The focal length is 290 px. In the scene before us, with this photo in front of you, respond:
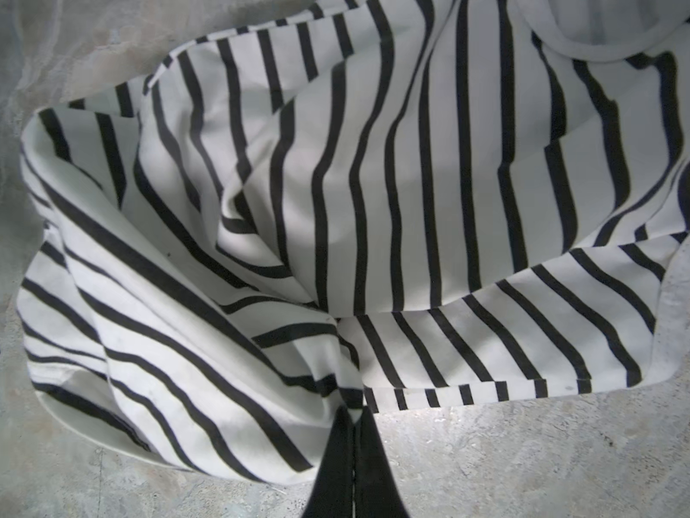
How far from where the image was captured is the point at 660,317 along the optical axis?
0.453ft

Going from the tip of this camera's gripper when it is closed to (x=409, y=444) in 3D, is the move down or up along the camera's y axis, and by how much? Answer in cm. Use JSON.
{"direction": "down", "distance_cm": 5.8}

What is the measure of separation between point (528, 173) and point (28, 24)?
0.315 m

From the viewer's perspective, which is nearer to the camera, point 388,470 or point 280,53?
point 388,470

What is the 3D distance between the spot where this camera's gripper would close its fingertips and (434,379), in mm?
77

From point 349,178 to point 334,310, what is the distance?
65mm

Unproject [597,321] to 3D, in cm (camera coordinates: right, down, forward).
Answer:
(12.1, 2.8, 13.7)

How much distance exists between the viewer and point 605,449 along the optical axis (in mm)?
155

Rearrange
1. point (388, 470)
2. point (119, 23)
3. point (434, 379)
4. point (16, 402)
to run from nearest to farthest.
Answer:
point (388, 470) → point (434, 379) → point (119, 23) → point (16, 402)

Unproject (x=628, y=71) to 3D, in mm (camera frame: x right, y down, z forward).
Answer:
(122, -76, 121)

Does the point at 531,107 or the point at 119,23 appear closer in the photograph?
the point at 531,107

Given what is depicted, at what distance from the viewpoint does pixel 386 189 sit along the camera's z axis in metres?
0.145

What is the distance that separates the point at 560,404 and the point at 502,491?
0.201 feet

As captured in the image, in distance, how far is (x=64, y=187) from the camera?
0.115 metres

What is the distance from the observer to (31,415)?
0.824 feet

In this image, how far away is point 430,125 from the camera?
0.452 ft

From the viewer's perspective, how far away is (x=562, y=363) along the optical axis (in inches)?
5.52

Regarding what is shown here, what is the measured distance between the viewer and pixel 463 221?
0.141 meters

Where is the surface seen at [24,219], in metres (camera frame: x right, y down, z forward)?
(-0.236, -0.028, 0.219)

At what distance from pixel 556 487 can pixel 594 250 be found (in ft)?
0.421

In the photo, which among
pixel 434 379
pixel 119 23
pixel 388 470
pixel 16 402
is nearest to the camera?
pixel 388 470

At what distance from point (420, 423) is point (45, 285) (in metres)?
0.213

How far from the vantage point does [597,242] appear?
134 millimetres

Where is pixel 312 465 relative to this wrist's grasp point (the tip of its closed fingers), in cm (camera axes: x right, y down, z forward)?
(-1.3, 2.4, 1.6)

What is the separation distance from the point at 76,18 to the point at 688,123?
0.327 meters

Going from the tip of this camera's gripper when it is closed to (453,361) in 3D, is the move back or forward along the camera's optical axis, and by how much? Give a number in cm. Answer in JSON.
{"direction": "forward", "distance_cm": 5.8}

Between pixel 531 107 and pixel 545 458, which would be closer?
pixel 531 107
